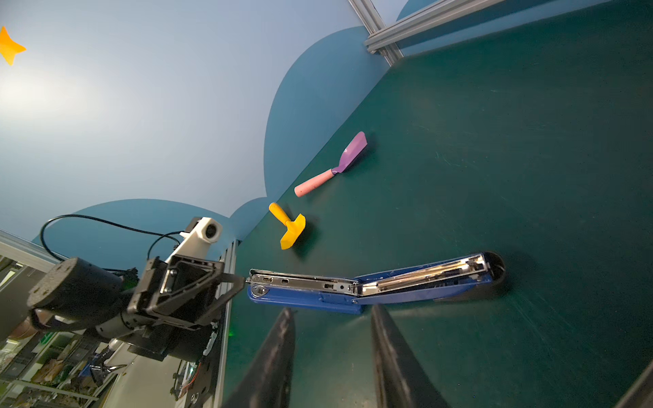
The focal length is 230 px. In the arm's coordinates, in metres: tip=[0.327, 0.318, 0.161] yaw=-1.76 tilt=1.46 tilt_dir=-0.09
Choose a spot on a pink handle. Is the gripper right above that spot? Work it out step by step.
Pink handle: pixel (316, 182)
Going straight down, the gripper lands at: (463, 405)
Gap right in the picture: about -0.139 m
Gap up in the picture: about 0.378 m
Picture right, in the arm's axes = (cos(yaw), sin(yaw)) = (cos(-1.76), sin(-1.76)) = (-0.188, -0.982)
Picture up, in the arm's axes = (-sin(yaw), cos(yaw)) = (0.982, -0.188)
Move = gap right * picture right + gap up * picture up = -0.139 * (-0.188, -0.982) + 0.378 * (0.982, -0.188) = (0.397, 0.065) m
New position = tip + move = (0.327, 0.318) + (0.397, 0.065) = (0.724, 0.383) m
Length of the move = sqrt(0.397^2 + 0.065^2) = 0.402 m
Lined up (within 0.02 m)? 0.402 >= 0.02, so no
